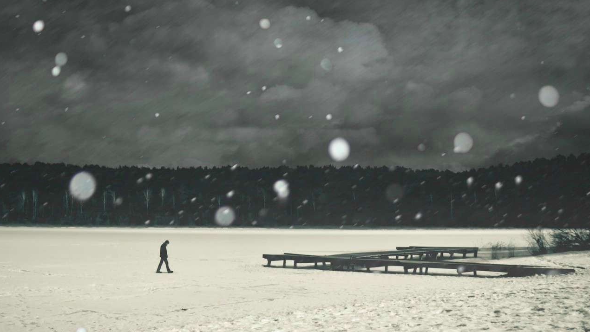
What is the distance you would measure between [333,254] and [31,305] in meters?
19.8

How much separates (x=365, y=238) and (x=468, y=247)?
19905mm

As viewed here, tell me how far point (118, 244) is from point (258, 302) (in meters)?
30.4

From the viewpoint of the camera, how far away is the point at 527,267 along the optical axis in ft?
66.3

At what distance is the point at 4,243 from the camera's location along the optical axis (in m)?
38.8

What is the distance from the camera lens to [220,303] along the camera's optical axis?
13139mm

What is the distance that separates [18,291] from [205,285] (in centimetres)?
511

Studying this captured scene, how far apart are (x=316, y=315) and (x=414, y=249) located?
2164 cm

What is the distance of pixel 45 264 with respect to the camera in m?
22.8

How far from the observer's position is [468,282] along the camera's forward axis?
18810 millimetres

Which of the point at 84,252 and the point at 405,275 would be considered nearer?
the point at 405,275

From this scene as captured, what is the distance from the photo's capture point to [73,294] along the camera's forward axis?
46.7ft

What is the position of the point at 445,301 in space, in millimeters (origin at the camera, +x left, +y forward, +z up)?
(-3296, 12984, -2994)

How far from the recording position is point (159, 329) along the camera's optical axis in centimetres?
971

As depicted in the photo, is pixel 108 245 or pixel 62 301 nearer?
pixel 62 301

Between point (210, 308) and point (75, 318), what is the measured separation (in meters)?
2.90

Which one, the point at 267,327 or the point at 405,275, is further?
the point at 405,275

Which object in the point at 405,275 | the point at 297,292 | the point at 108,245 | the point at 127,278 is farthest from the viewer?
the point at 108,245

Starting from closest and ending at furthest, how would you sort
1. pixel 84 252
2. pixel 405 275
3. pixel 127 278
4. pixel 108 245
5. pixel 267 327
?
pixel 267 327, pixel 127 278, pixel 405 275, pixel 84 252, pixel 108 245

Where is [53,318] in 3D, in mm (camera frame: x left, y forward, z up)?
(4682, 10743, -2973)

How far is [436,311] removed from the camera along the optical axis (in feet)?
36.8

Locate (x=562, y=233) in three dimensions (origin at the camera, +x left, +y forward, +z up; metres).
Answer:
(-15.85, 35.52, -4.02)

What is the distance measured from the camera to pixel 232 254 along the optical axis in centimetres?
3121
